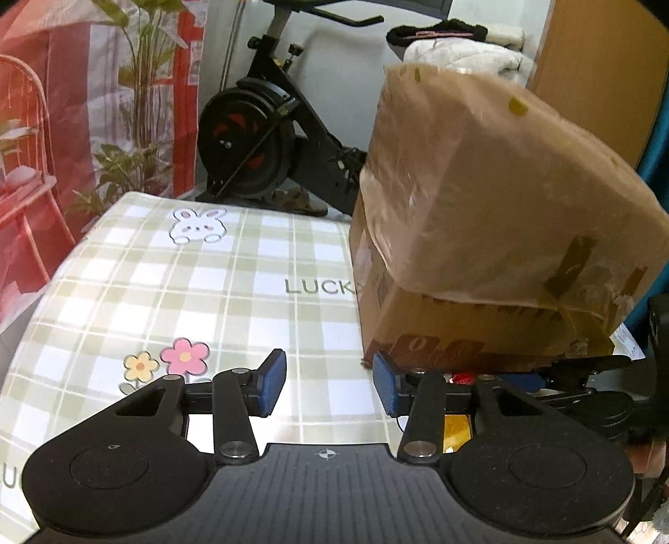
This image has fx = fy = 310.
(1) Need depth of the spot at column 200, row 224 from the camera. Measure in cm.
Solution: 36.6 cm
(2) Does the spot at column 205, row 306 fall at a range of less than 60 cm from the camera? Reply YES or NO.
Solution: YES
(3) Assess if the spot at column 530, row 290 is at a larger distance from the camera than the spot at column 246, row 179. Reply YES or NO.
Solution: NO
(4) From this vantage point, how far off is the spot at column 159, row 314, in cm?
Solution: 25.9 cm
